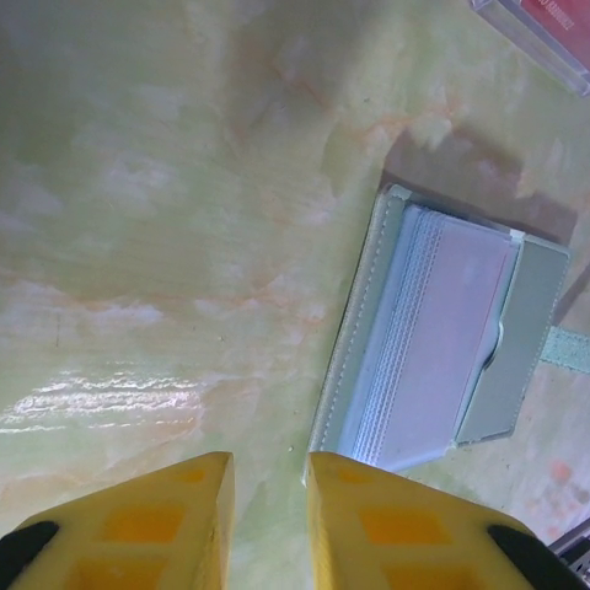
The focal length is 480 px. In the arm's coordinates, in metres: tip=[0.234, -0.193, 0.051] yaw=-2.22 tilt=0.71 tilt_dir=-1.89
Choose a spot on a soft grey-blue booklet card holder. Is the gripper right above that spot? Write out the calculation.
Soft grey-blue booklet card holder: at (445, 334)
Going straight down, the gripper lands at: (173, 373)
Gap right in the picture ≈ 0.104 m
Gap up in the picture ≈ -0.009 m, ignoring height (the point only appears above the landing spot because of the viewpoint)
Picture right, in the arm's axes = (cos(yaw), sin(yaw)) = (cos(-2.22), sin(-2.22)) = (-0.605, -0.797)
Picture up, in the arm's axes = (-sin(yaw), cos(yaw)) = (0.797, -0.605)
Move = gap right × picture right + gap up × picture up = 0.104 × (-0.605, -0.797) + (-0.009) × (0.797, -0.605) = (-0.070, -0.077) m
Target = tip + move = (0.234, -0.193) + (-0.070, -0.077) = (0.164, -0.270) m
Distance to move = √((-0.070)² + (-0.077)²) = 0.104 m
Lined up (within 0.02 m)? 0.104 ≥ 0.02, so no
